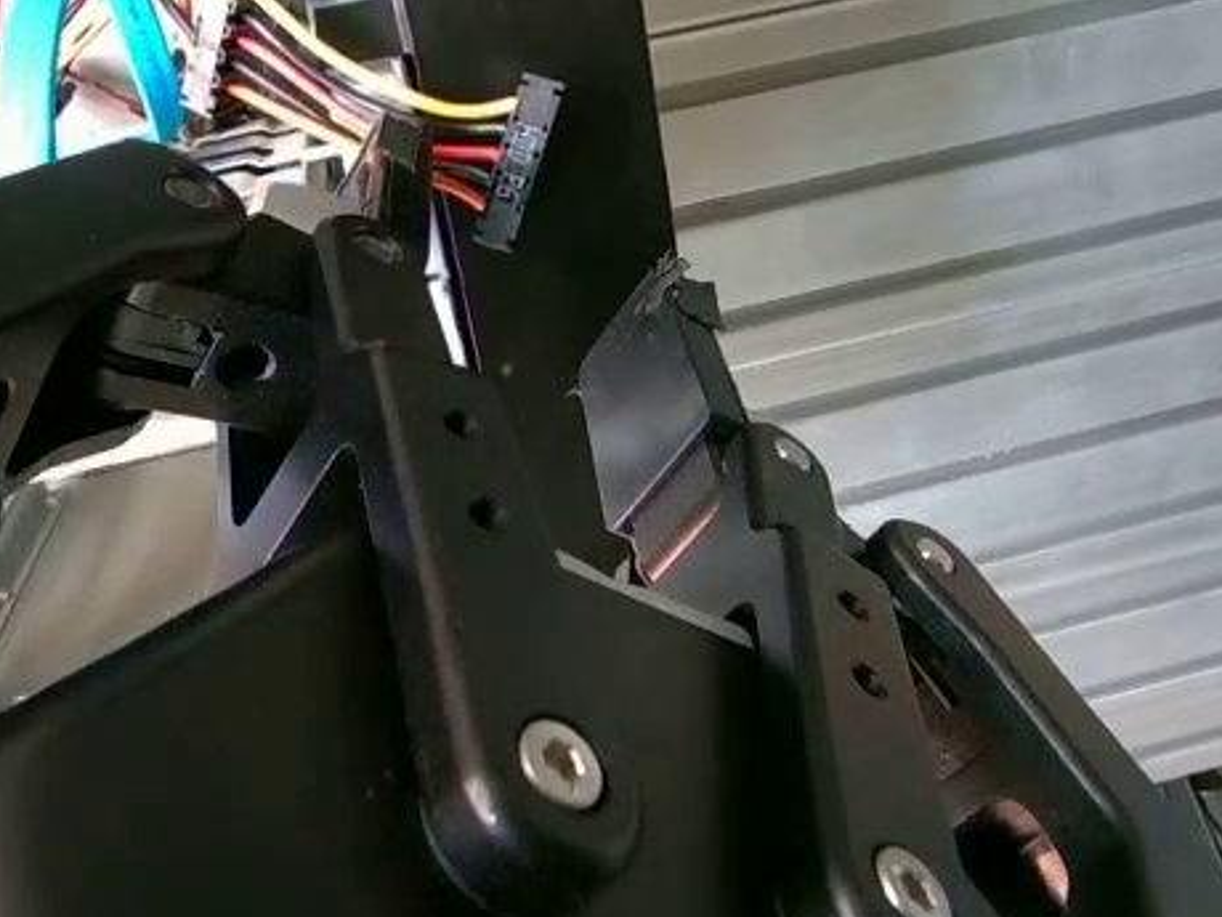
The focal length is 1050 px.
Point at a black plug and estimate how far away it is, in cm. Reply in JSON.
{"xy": [519, 152], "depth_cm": 15.2}
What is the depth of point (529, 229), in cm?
16.8
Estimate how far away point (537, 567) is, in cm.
7.9
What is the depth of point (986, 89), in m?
0.357
